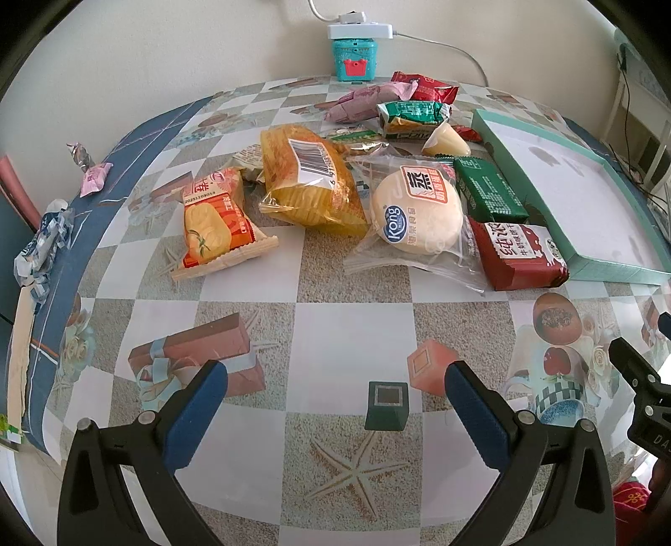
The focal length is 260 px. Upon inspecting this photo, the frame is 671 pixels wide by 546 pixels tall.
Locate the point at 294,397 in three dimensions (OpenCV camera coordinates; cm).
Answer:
(-1.9, 5.1, 11.2)

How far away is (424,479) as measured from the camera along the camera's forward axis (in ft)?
0.286

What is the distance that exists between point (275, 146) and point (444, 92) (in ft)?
0.657

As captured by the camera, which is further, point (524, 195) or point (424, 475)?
point (524, 195)

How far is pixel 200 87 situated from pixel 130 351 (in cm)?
53.8

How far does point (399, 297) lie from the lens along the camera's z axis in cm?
13.5

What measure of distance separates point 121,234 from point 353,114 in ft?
0.875

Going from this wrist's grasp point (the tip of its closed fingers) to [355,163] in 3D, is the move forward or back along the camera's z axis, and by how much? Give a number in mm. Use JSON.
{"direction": "forward", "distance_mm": 24}

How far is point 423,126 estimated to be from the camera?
0.589 ft

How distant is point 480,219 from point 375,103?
0.496 feet

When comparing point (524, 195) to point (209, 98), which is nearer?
point (524, 195)

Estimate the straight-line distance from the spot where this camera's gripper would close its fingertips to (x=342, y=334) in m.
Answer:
0.013

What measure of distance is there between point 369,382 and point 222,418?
0.075 m

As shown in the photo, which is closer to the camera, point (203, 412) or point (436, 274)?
point (203, 412)

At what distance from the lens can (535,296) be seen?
0.417ft

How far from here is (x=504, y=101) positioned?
306mm

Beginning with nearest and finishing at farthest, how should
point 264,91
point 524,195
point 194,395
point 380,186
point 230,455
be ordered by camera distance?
point 194,395
point 230,455
point 380,186
point 524,195
point 264,91

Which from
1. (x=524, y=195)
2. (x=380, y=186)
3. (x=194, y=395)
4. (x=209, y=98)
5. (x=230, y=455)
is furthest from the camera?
(x=209, y=98)

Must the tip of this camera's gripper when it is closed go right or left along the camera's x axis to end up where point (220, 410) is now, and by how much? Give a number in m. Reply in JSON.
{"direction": "left", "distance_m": 0.057}

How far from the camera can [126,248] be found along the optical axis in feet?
0.579

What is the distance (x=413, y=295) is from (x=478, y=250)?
48mm

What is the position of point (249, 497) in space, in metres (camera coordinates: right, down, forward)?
(-0.040, 0.097, 0.086)

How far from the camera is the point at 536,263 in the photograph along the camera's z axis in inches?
4.42

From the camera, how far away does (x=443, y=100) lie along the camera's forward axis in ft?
0.648

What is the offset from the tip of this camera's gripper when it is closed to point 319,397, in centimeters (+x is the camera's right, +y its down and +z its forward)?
(-0.7, 1.6, -1.9)

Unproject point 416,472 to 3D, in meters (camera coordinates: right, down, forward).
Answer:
(0.037, 0.082, 0.090)

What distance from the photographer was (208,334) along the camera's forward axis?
0.430ft
